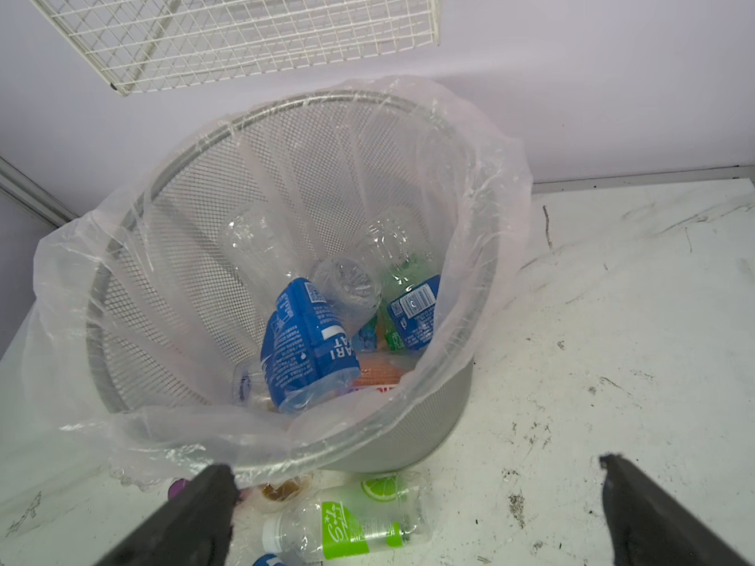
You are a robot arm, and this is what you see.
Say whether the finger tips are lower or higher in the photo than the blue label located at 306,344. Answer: Lower
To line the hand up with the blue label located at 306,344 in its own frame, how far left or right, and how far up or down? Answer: Left: 2.8 in / down: 3.2 in
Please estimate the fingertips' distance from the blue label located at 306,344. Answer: About 7.4 in
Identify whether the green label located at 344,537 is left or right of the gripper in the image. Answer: Left
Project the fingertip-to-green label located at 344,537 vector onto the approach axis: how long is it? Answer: About 5.7 in
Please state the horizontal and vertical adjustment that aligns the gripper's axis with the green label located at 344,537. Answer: Left: 2.3 in / down: 11.0 in
